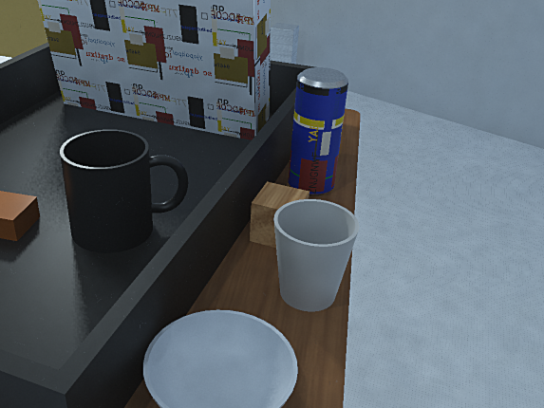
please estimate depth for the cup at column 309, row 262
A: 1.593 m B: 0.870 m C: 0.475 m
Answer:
C: 0.475 m
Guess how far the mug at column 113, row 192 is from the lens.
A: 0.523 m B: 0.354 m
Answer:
A: 0.523 m
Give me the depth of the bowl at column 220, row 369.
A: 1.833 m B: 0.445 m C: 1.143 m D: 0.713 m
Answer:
B: 0.445 m
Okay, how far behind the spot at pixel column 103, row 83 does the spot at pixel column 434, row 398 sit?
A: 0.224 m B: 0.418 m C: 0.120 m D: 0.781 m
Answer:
D: 0.781 m
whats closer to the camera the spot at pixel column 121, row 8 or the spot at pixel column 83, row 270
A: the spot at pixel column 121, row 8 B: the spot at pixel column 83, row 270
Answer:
B: the spot at pixel column 83, row 270
